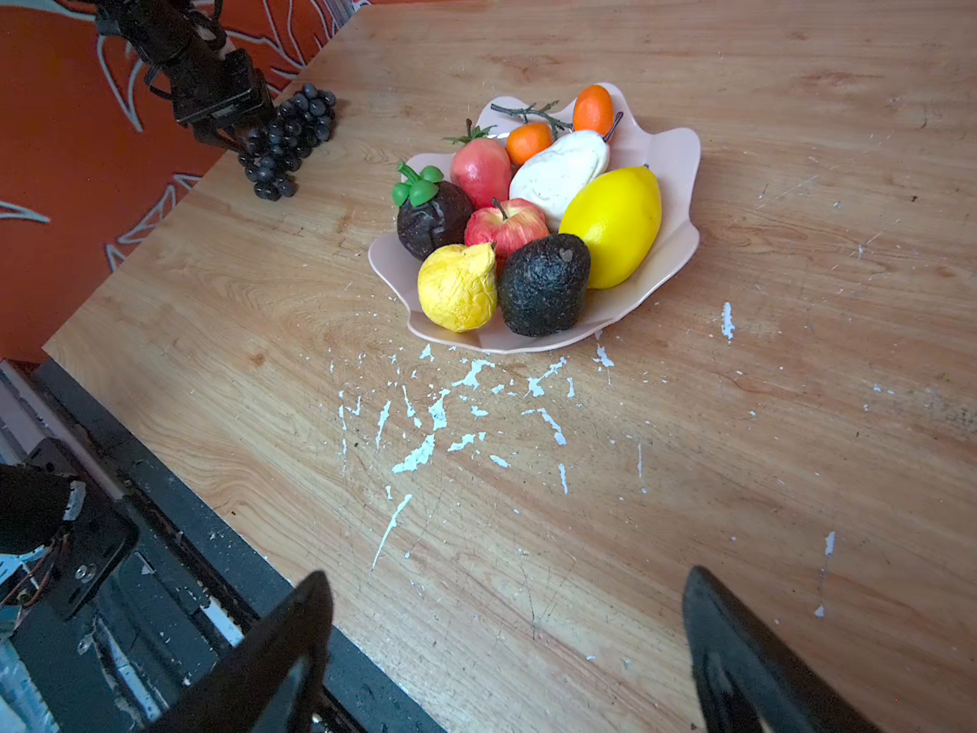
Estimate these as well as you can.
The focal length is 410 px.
which direction should the robot hand go, and how much, to face the small yellow fruit located at column 458, row 270 straight on
(Unit: inches)
Answer:
The move is 1in to the left and 1in up.
Should the TCP slide left or right to align with the fruit bowl located at column 666, row 151?
Answer:
It's right for the fruit bowl located at column 666, row 151.
Measured only along the gripper's pointing direction, how far away from the fingertips is the fruit bowl located at column 666, row 151 (inches)?
Answer:
Roughly 11in ahead of the tips.
remaining end effector advance to the small yellow fruit located at column 458, row 270 (inches)?
Answer:
8in ahead.
